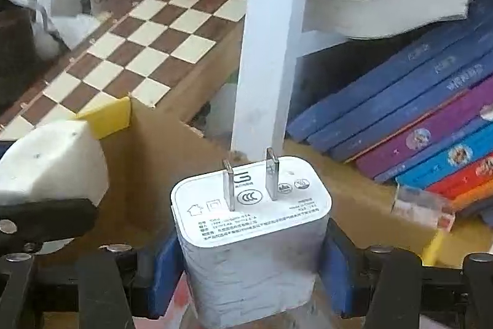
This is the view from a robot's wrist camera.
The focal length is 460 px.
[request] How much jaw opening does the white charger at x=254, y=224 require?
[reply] approx. 3.9 cm
